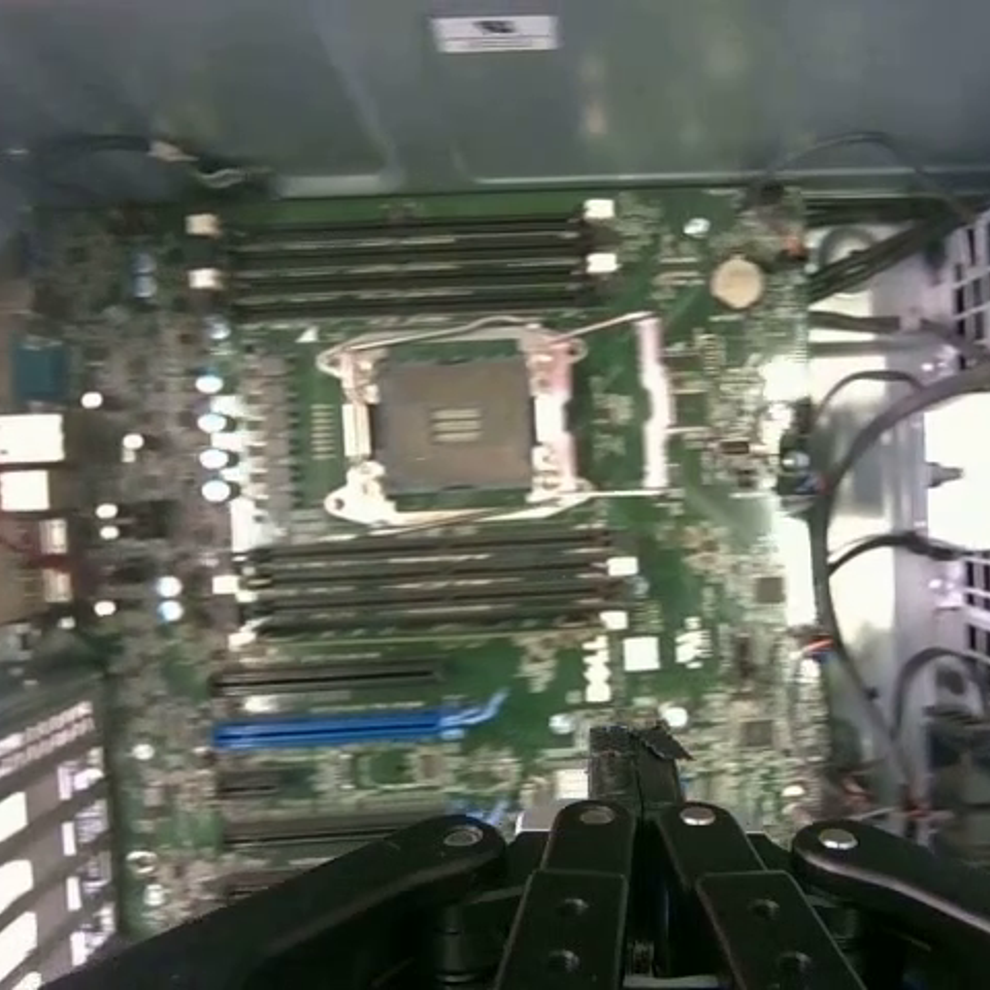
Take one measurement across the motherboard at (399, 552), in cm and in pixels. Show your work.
Actual span ≈ 28.2 cm
Opposite edges: (77, 575), (801, 525)
Apparent span = √((801 − 77)² + (575 − 525)²) = 726 px
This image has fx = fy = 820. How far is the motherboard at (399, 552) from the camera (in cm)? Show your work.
Depth = focal length × actual span / apparent span = 820 × 28.2 / 726 = 31.9 cm
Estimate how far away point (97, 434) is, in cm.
30.8
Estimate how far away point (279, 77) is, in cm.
23.0
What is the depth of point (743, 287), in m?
0.32
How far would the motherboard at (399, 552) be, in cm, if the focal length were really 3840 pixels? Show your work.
Depth = focal length × actual span / apparent span = 3840 × 28.2 / 726 = 149.2 cm
